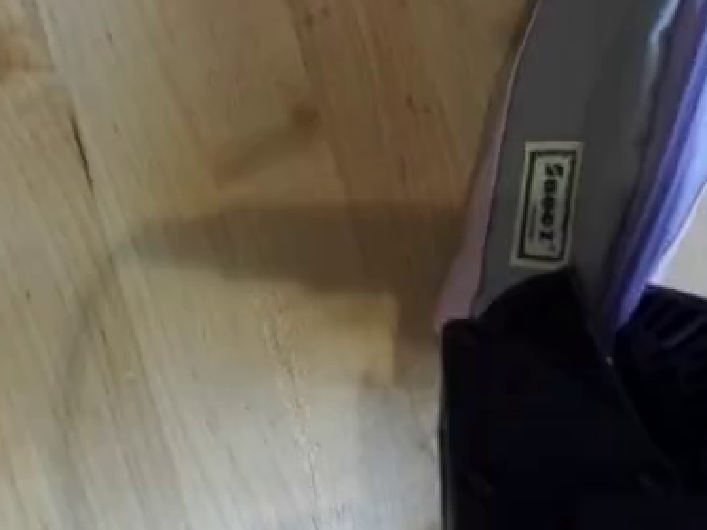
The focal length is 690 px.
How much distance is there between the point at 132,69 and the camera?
0.277m

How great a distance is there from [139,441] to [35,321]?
0.060 meters

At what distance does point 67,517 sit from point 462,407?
19.3cm

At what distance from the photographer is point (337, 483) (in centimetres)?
26.7

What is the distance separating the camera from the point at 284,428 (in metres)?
0.269

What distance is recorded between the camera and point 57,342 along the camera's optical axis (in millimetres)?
275

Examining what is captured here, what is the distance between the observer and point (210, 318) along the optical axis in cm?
27.2

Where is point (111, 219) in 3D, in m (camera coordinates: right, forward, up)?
(-0.091, 0.275, 0.017)

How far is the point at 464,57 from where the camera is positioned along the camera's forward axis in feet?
0.882

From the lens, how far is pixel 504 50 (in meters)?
0.268

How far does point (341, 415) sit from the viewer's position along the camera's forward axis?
0.267 m

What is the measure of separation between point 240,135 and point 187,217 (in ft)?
0.123

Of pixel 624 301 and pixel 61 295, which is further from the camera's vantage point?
pixel 61 295

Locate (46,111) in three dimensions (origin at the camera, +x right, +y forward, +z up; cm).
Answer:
(-11.6, 27.8, 5.9)

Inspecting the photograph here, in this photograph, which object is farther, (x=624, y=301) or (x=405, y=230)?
(x=405, y=230)

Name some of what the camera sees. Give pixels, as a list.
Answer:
- small sewn label [548,204]

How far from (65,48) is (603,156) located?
0.687 ft
